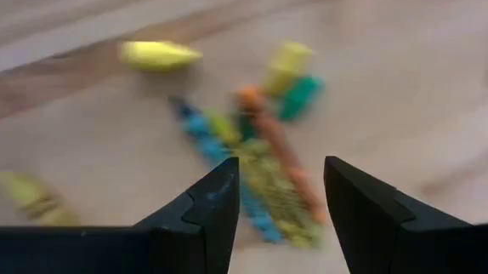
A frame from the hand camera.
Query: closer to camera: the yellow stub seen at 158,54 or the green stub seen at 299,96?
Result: yellow stub
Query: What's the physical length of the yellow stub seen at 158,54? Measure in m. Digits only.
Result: 0.032
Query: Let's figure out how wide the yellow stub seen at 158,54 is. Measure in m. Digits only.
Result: 0.012
